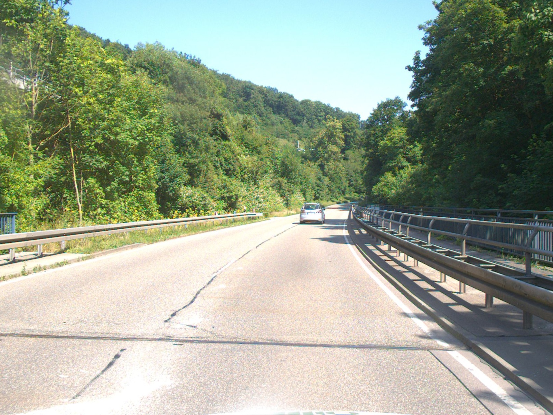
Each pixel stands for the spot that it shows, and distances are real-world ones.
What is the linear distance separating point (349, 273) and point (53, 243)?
8.28 m

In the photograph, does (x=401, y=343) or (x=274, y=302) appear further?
(x=274, y=302)

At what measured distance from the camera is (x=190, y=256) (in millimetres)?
15782

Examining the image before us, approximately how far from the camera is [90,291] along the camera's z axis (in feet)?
31.2

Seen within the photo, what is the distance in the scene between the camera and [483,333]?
6483mm

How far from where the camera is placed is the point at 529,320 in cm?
671

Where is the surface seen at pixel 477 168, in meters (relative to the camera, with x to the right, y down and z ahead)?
(10.39, -1.93, 28.69)

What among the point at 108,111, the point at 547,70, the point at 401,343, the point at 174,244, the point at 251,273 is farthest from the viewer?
the point at 108,111

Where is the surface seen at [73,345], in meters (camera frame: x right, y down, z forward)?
(-2.14, 1.39, 5.93)

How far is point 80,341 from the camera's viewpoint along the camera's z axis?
20.1 ft

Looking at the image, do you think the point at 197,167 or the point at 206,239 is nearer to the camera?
the point at 206,239

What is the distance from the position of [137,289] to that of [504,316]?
5.90 m

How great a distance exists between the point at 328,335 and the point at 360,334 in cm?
49

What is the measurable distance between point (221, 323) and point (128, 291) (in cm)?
283

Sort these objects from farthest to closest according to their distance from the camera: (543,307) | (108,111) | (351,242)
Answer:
(108,111) → (351,242) → (543,307)

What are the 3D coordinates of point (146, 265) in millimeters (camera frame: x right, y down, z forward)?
(-3080, 1314, 13245)

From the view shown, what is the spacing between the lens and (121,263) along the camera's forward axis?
44.8 ft

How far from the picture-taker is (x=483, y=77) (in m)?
27.0

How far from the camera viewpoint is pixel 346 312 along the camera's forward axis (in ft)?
26.4

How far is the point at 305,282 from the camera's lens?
35.5 ft

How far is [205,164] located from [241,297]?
1921 inches

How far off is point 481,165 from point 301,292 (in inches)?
824

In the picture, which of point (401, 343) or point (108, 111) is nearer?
point (401, 343)
